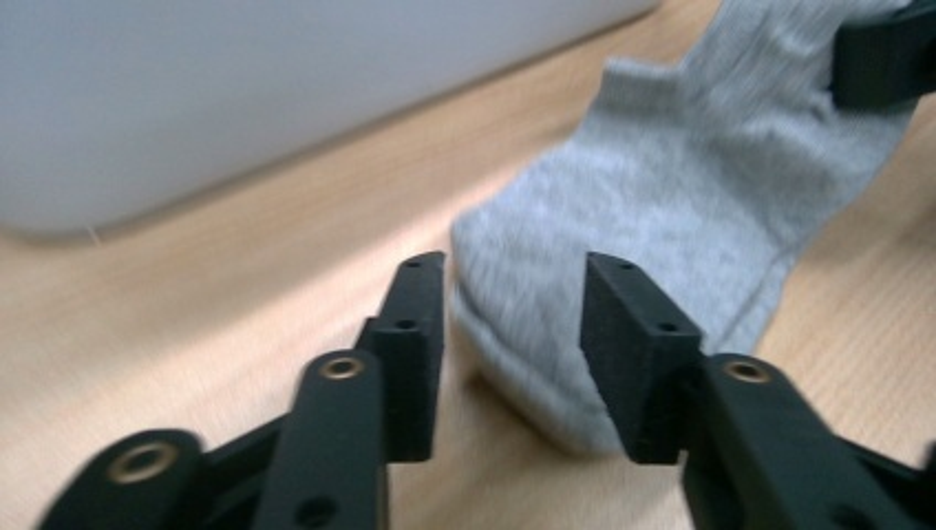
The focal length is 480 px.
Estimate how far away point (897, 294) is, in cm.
15.0
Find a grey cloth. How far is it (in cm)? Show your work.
Pixel: (707, 168)
Opposite edges: (598, 96), (785, 278)
Span in pixels = √((785 - 598)² + (278 - 96)²) = 261 px
True span ≈ 8.4 cm
Depth = focal length × true span / span in pixels = 480 × 8.4 / 261 = 15.4 cm
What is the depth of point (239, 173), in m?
0.15
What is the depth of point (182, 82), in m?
0.12
